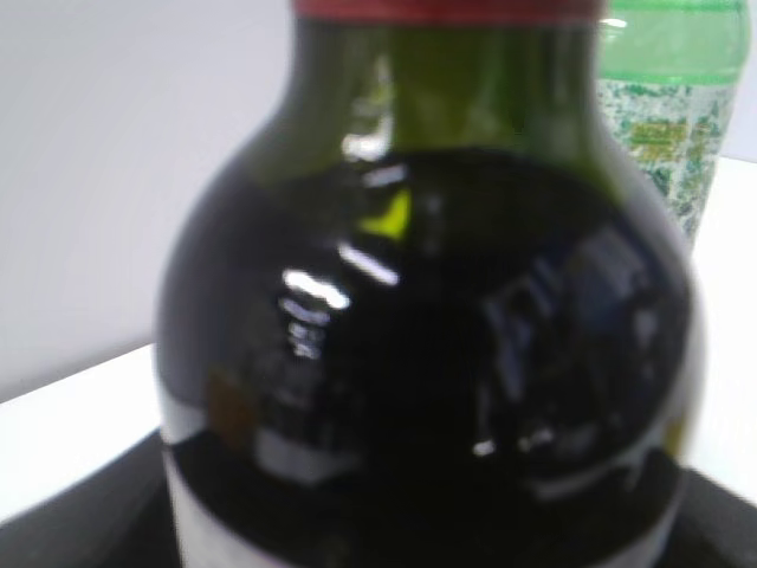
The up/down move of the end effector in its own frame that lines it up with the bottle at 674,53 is 7 cm up.
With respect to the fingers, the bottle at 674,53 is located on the right.
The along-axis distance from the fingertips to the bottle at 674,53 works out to 6 cm.
